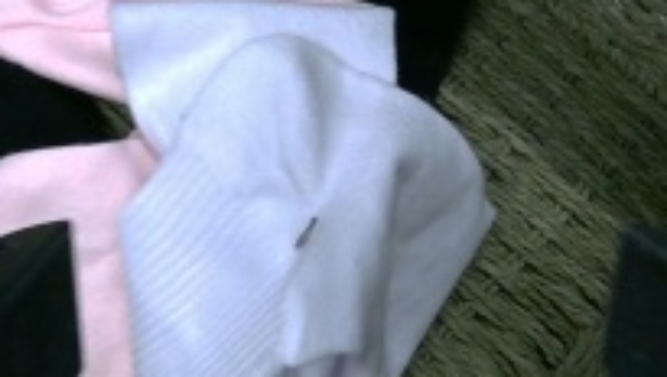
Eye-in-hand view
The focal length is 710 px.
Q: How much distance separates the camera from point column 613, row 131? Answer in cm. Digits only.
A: 23.2
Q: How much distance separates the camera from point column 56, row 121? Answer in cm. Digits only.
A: 22.7
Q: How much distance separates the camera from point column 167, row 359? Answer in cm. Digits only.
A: 18.7
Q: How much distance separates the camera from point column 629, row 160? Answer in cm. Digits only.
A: 23.1
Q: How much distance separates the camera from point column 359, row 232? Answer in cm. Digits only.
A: 18.4
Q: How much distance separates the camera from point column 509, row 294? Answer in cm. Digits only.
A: 23.0
